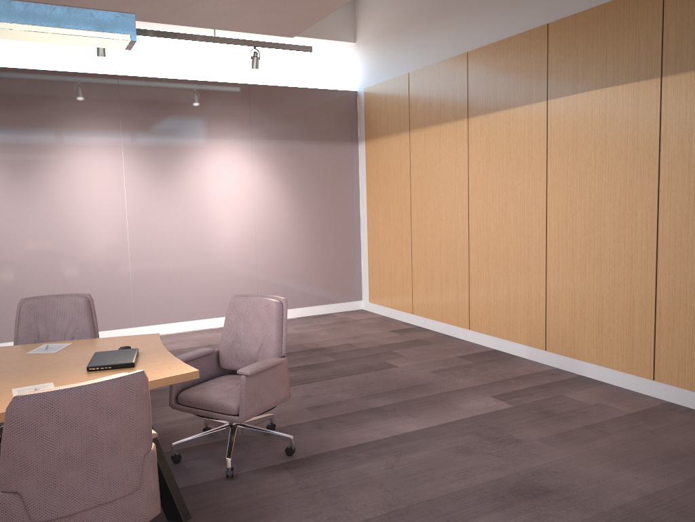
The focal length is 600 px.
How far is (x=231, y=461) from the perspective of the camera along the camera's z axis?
3.67 meters

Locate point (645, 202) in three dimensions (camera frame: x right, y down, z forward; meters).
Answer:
(2.25, -0.44, 4.55)

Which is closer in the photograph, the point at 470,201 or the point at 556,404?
the point at 556,404

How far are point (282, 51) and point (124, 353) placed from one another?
5861 millimetres

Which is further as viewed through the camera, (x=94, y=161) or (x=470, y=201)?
(x=94, y=161)

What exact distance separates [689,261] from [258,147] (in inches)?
202

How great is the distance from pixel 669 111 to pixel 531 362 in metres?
2.48

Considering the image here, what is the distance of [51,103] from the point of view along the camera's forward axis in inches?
258

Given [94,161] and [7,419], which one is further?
[94,161]

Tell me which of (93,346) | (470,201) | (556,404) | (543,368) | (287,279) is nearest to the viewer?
(93,346)

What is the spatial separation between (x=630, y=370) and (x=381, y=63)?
4828 millimetres

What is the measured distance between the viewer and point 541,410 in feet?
14.4

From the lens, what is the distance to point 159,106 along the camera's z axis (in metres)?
7.08

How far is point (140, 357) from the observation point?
324 centimetres

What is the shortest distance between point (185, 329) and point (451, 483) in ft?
16.0

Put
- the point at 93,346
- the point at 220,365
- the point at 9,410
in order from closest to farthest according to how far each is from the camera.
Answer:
the point at 9,410
the point at 93,346
the point at 220,365

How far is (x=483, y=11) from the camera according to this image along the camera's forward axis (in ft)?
19.5

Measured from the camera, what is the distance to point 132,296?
7.10 metres

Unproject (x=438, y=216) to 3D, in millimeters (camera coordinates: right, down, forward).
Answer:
(1031, -506, 6845)

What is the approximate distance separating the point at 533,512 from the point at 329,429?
1549mm

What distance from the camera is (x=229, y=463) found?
3.41 m

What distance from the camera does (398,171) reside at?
24.6 feet

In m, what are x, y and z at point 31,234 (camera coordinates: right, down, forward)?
(-3.44, -0.29, 6.56)
